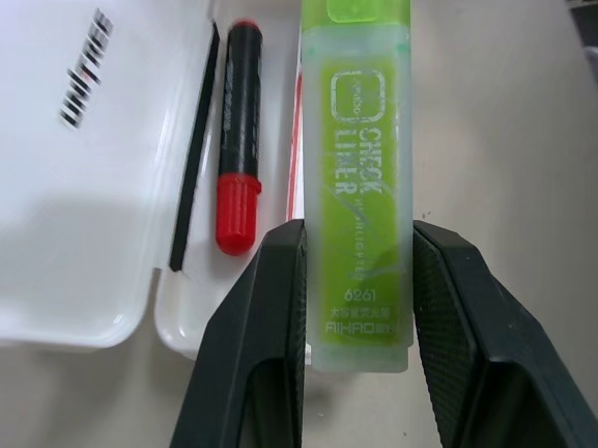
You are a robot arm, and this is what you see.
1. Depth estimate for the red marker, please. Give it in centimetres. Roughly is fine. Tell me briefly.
I'd estimate 17 centimetres.
